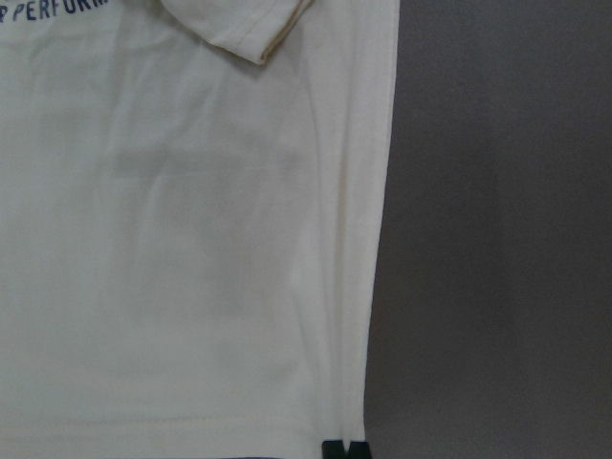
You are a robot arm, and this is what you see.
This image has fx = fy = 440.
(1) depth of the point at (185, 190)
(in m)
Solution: 0.220 m
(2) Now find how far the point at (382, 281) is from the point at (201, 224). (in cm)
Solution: 9.3 cm
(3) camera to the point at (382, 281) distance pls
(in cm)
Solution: 21.3 cm
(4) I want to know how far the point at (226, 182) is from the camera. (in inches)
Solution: 8.6 in
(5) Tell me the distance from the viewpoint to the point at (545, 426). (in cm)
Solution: 20.6 cm
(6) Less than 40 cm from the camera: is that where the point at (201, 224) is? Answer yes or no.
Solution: Yes
